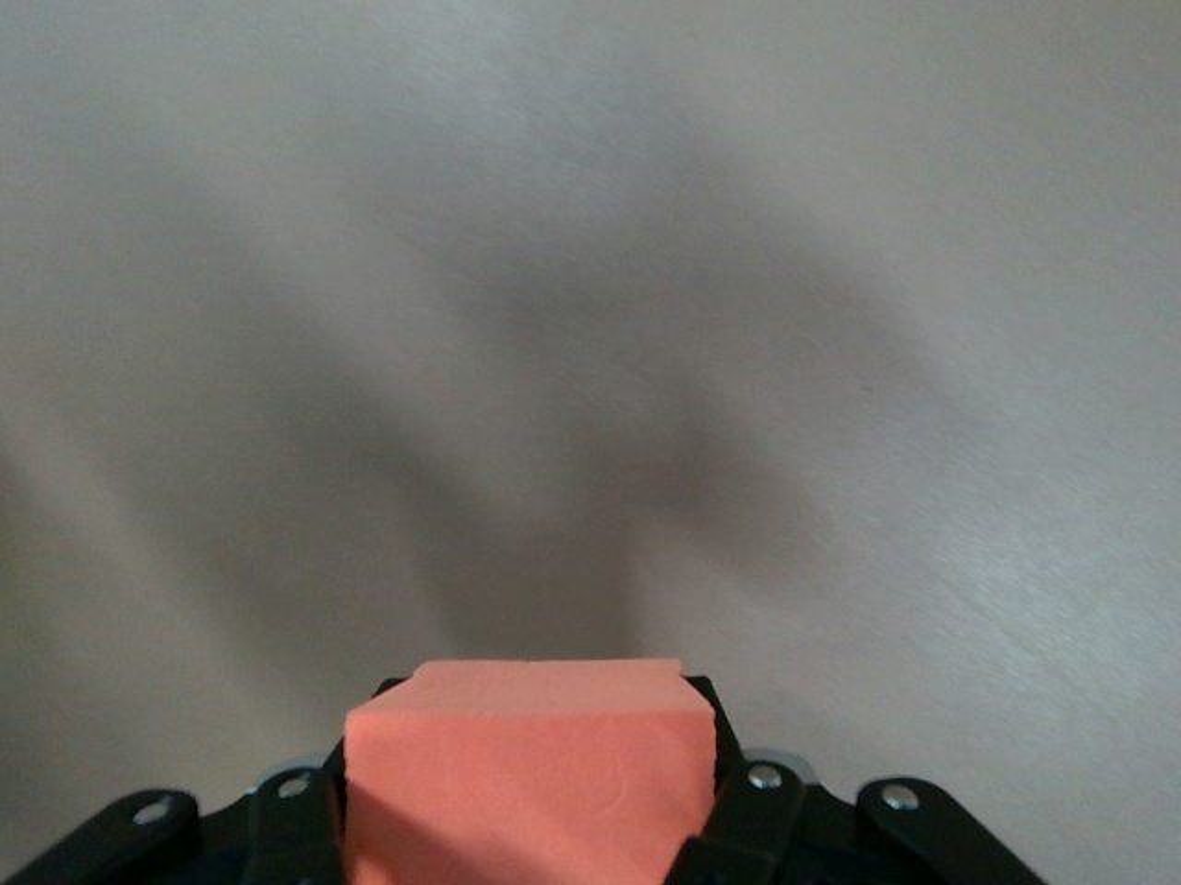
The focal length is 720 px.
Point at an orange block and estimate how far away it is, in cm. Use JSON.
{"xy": [499, 773], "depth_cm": 11.6}
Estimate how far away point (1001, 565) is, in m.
0.204
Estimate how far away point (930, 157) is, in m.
0.200
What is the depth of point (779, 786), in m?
0.110
